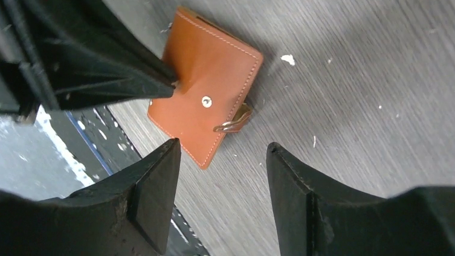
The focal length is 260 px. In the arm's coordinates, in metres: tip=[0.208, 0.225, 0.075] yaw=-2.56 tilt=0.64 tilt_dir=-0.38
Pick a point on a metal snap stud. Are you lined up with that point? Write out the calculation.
Metal snap stud: pixel (206, 100)
Going straight down, the gripper lands at: (255, 111)
Gap right in the image ≈ -0.035 m
Gap up in the image ≈ 0.009 m
Image right, in the arm's axes = (cos(yaw), sin(yaw)) = (cos(-2.56), sin(-2.56)) = (-0.836, -0.549)
Image up, in the arm's axes = (-sin(yaw), cos(yaw)) = (0.549, -0.836)
Move = gap right × image right + gap up × image up = -0.035 × (-0.836, -0.549) + 0.009 × (0.549, -0.836) = (0.034, 0.012) m
Target = tip + move = (0.208, 0.225) + (0.034, 0.012) = (0.242, 0.237) m
Length of the move = √(0.034² + 0.012²) = 0.036 m
Lined up (within 0.02 m)? 0.036 ≥ 0.02, so no
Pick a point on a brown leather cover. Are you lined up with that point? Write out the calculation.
Brown leather cover: pixel (214, 61)
Going straight down, the gripper lands at: (255, 111)
Gap right in the image ≈ -0.028 m
Gap up in the image ≈ 0.039 m
Image right, in the arm's axes = (cos(yaw), sin(yaw)) = (cos(-2.56), sin(-2.56)) = (-0.836, -0.549)
Image up, in the arm's axes = (-sin(yaw), cos(yaw)) = (0.549, -0.836)
Move = gap right × image right + gap up × image up = -0.028 × (-0.836, -0.549) + 0.039 × (0.549, -0.836) = (0.045, -0.017) m
Target = tip + move = (0.208, 0.225) + (0.045, -0.017) = (0.253, 0.208) m
Length of the move = √(0.045² + (-0.017)²) = 0.048 m
Lined up (within 0.02 m)? 0.048 ≥ 0.02, so no
